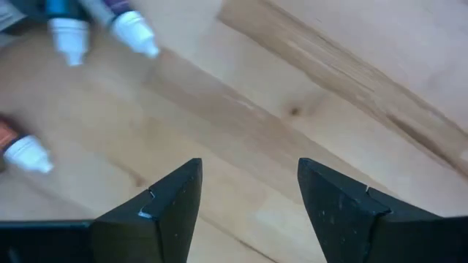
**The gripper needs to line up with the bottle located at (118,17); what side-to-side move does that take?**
Left 74 mm.

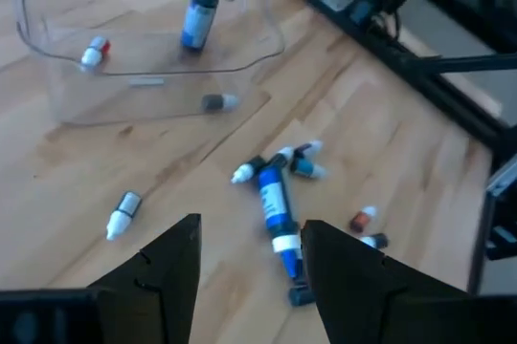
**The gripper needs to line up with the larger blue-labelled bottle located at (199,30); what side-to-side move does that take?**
Left 47 mm.

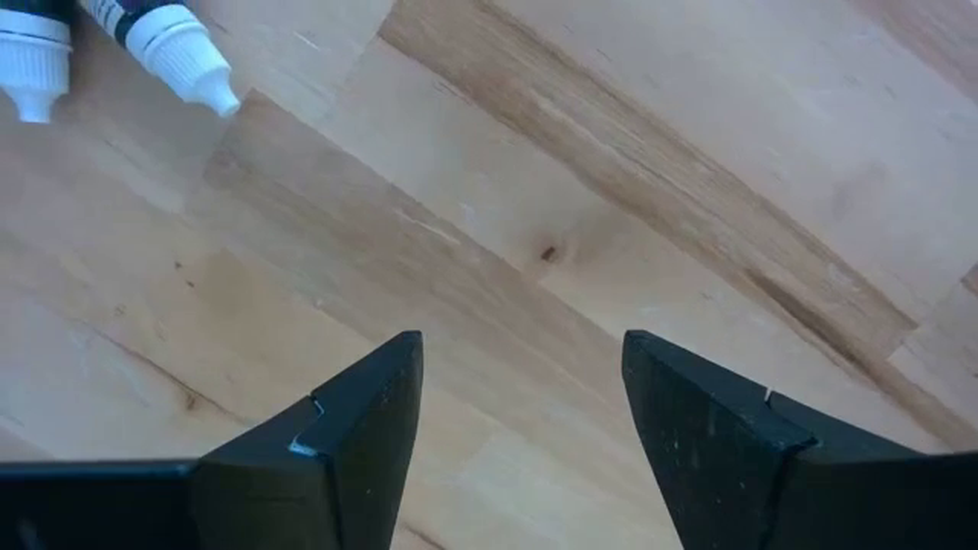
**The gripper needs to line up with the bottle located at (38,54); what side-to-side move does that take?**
Left 119 mm.

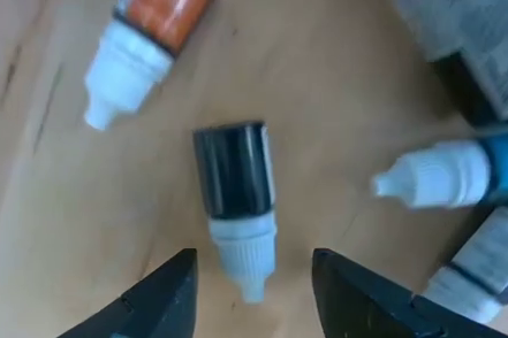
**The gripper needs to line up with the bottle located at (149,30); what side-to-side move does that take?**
Left 29 mm.

